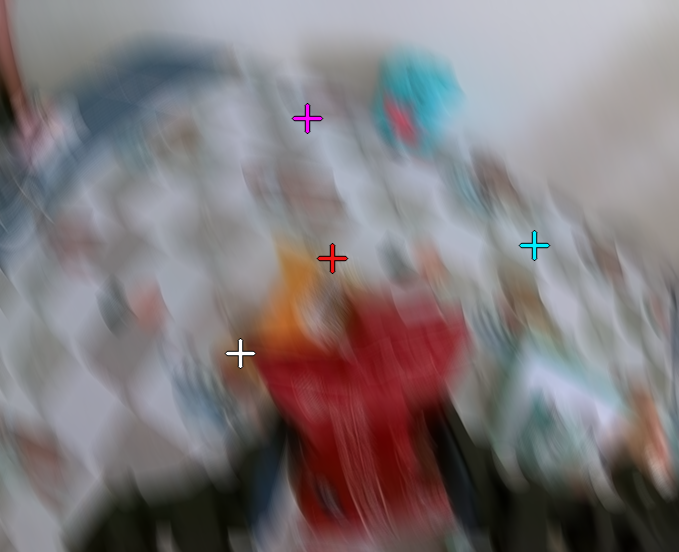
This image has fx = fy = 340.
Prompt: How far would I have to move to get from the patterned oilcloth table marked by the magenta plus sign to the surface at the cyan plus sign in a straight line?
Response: Around 12.1 inches.

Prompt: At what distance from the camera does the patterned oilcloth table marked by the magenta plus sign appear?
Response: Somewhere near 15.3 inches.

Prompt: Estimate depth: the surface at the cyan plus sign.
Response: 13.4 inches or so.

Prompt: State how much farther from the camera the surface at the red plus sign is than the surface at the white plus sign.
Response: That's about 2.1 inches.

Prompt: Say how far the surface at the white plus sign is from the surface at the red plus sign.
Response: Just about 4.3 inches.

